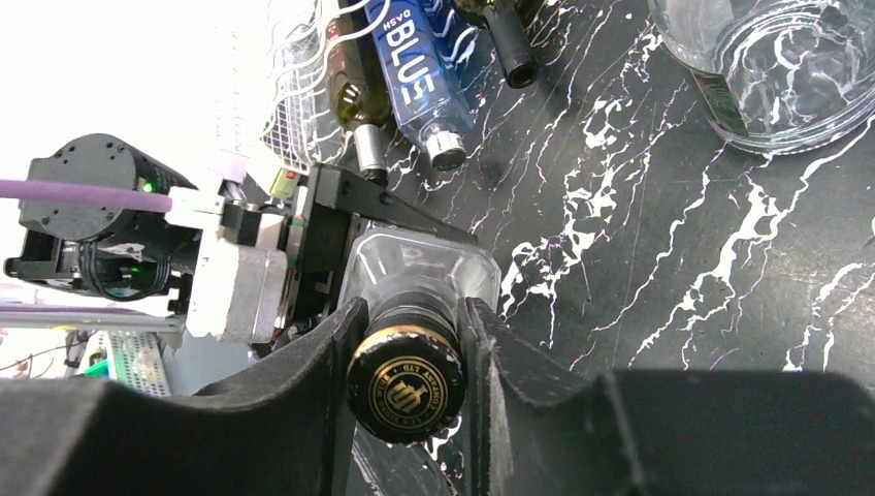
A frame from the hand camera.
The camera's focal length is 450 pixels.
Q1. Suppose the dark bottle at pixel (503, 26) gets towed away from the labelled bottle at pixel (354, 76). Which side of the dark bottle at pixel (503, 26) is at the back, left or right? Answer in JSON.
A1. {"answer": "left"}

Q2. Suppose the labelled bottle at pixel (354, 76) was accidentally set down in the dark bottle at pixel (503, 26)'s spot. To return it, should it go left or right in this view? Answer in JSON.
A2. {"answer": "left"}

